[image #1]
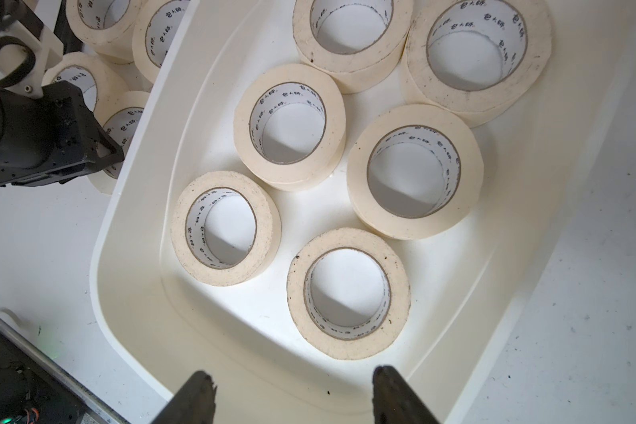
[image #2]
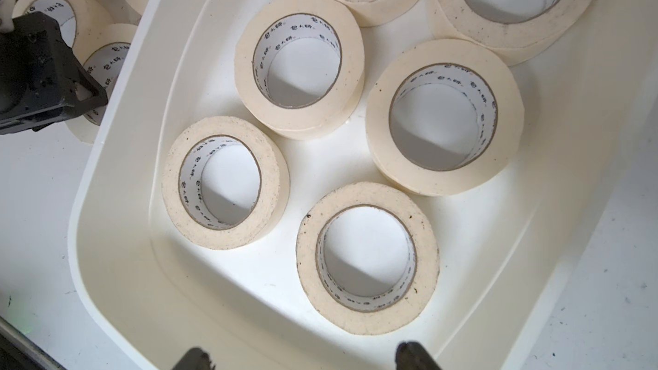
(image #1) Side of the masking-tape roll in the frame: left.
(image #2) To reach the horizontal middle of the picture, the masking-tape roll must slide right.
